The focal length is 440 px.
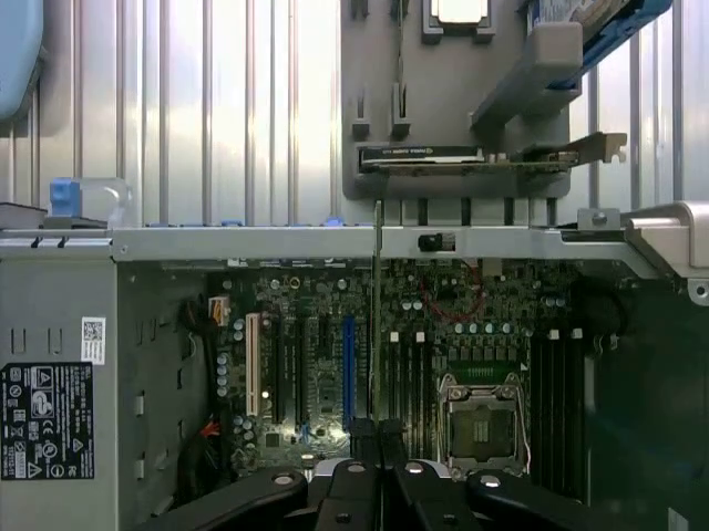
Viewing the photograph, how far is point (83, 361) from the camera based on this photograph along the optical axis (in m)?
0.235

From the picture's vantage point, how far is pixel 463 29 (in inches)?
15.31

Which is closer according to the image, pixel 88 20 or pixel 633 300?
pixel 633 300

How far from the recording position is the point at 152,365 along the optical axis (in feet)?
0.916

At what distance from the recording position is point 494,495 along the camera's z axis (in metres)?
0.086

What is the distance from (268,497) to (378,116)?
1.180ft

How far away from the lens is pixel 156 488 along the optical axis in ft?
0.920

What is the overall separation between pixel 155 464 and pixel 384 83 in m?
0.353

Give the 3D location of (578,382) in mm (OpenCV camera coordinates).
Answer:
(198, 98, 381)

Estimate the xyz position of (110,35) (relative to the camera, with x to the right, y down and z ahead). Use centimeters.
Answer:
(-22.5, -21.7, 39.8)

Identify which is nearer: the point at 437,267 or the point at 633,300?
the point at 633,300

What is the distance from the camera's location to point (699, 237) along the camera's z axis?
233mm

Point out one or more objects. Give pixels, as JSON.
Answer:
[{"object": "ram", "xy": [379, 310]}]

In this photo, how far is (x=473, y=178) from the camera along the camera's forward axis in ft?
1.301

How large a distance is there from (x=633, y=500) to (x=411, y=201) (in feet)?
0.953

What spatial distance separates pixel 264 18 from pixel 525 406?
425 mm

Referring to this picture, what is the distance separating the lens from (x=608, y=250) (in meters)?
0.249
